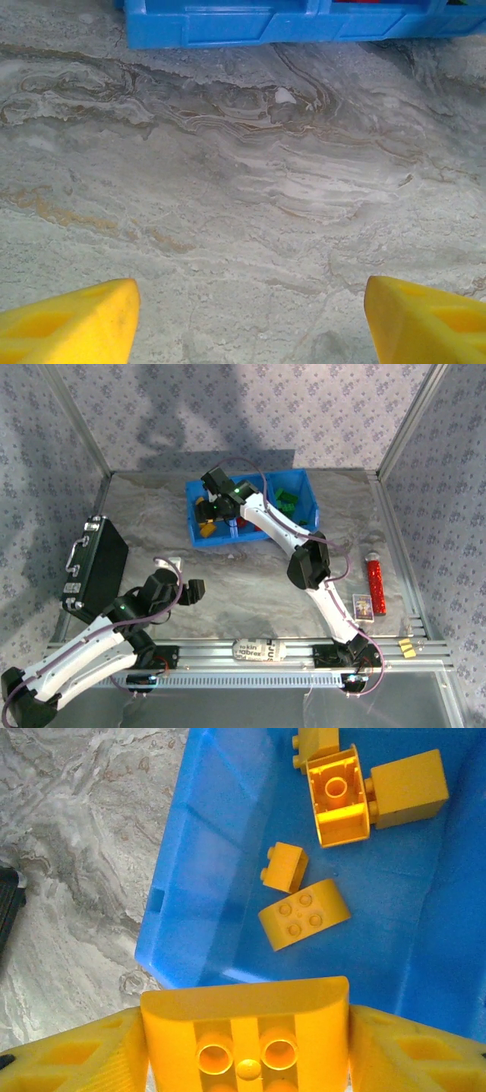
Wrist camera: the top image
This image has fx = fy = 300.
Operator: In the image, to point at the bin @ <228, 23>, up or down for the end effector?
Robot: Up
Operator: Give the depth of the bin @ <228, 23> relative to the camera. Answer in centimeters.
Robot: 22.8 centimeters
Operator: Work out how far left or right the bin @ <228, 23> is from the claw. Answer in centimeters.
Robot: Left: 1.8 centimeters
